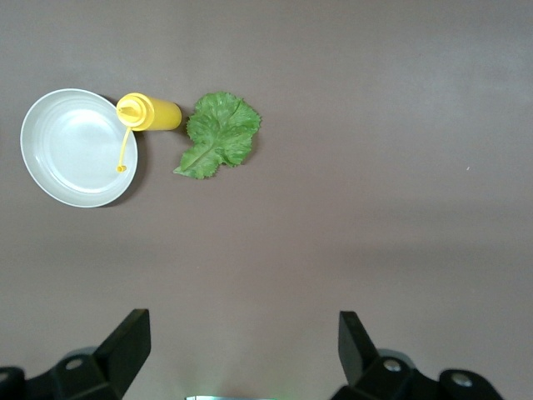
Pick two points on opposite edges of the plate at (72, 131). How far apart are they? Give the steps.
Real size ≈ 20.0 cm
Opposite edges: (43, 96), (112, 200)
Apparent size = √((112 - 43)² + (200 - 96)²) = 125 px
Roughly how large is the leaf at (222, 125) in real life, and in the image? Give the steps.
Real size ≈ 14.1 cm
Opposite edges: (209, 176), (231, 94)
Apparent size = √((231 - 209)² + (176 - 94)²) = 85 px
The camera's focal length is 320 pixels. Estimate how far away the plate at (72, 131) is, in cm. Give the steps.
Distance = focal length × real size / apparent size = 320 × 20.0 / 125 = 51.2 cm
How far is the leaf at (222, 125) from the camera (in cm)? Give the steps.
Distance = focal length × real size / apparent size = 320 × 14.1 / 85 = 53.1 cm
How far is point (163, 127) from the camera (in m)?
0.470
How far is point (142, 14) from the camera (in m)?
0.510
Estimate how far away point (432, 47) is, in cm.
50.7
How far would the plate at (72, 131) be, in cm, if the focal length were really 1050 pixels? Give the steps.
Distance = focal length × real size / apparent size = 1050 × 20.0 / 125 = 168.0 cm
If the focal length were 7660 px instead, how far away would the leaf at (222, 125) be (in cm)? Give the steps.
Distance = focal length × real size / apparent size = 7660 × 14.1 / 85 = 1270.7 cm
